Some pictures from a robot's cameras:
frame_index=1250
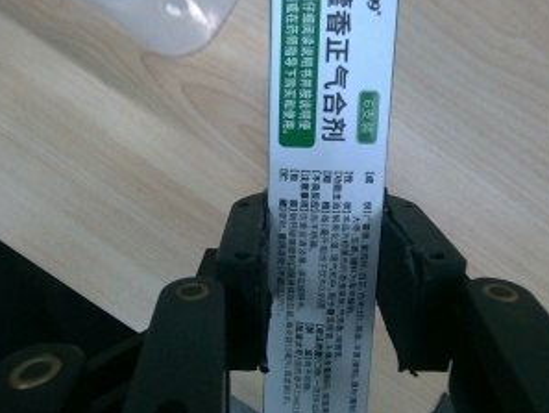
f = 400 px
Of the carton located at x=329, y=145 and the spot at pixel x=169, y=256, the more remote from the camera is the spot at pixel x=169, y=256.
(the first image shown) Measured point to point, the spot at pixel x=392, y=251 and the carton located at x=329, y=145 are 2.7 cm apart.
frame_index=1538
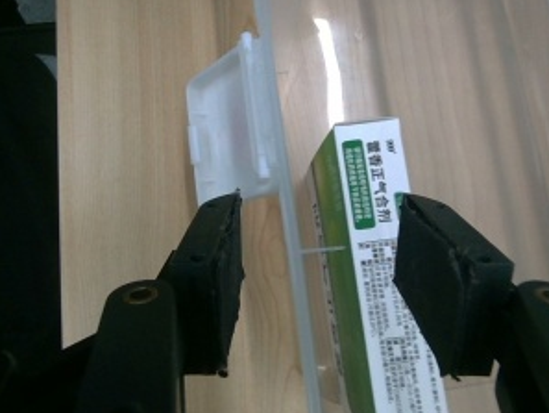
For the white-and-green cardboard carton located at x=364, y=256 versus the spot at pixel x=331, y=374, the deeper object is the spot at pixel x=331, y=374.
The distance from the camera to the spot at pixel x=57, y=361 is 6.3 cm.
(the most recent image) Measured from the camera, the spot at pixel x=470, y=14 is 27.6 cm away.
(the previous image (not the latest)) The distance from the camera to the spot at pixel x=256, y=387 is 23.8 cm.
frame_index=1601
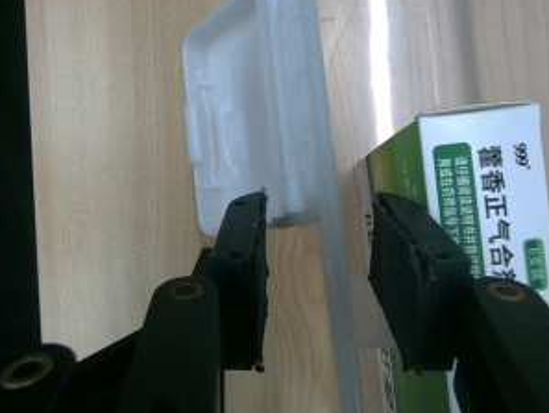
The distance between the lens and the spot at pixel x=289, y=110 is 9.1 cm.
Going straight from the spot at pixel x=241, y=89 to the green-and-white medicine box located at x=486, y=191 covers 7.9 cm.
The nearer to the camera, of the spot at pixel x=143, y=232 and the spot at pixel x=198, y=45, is the spot at pixel x=198, y=45.
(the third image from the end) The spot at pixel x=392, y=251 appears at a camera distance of 8.7 cm.
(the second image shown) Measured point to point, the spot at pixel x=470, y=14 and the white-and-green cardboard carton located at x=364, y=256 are 22.2 cm apart.
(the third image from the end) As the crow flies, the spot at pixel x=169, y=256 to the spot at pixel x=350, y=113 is 17.2 cm.
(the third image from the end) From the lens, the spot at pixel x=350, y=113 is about 9.0 cm away.
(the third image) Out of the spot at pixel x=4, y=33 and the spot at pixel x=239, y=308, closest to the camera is the spot at pixel x=239, y=308.
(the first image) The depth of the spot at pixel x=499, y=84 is 22.1 cm.
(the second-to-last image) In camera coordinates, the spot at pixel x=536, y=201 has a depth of 25.9 cm.
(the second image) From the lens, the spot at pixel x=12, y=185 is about 29.9 cm away.
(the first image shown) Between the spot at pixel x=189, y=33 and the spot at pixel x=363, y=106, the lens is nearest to the spot at pixel x=363, y=106.
